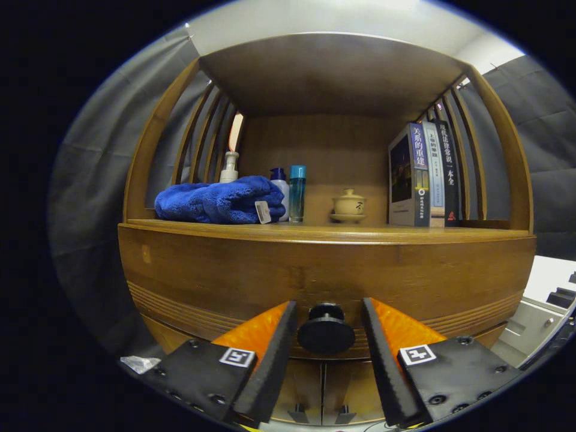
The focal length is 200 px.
**What distance is the small lidded cup located at (349, 204) from the camera at? Round it. Answer in a sentence.**
Seen from the camera, the small lidded cup located at (349, 204) lies at a depth of 0.41m.

**What's the depth of the pump bottle located at (279, 194) in this frame? Round it. Answer in a sentence.**
Measured from the camera, the pump bottle located at (279, 194) is 0.34m away.

**How distant is the pump bottle located at (279, 194) from the worktop located at (326, 233)? Round it. Answer in a sentence.**
The worktop located at (326, 233) and the pump bottle located at (279, 194) sit about 0.20m from each other.

**In terms of depth, which comes first from the camera: point (447, 166) or the worktop located at (326, 233)? Answer in a sentence.**
Of point (447, 166) and the worktop located at (326, 233), the shallower in depth is the worktop located at (326, 233).

**Camera distance of the drawer located at (326, 276)? Round it. Answer in a sentence.**
From the lens, the drawer located at (326, 276) is about 0.14m away.

**Need the farther of point (306, 143) and the folded blue towel located at (218, 200) from the camera. Answer in a sentence.**
Ranking point (306, 143) and the folded blue towel located at (218, 200) by depth, the farther comes out as point (306, 143).

**Is the camera more than 0.21m away from the round knob located at (326, 328)?**
No.

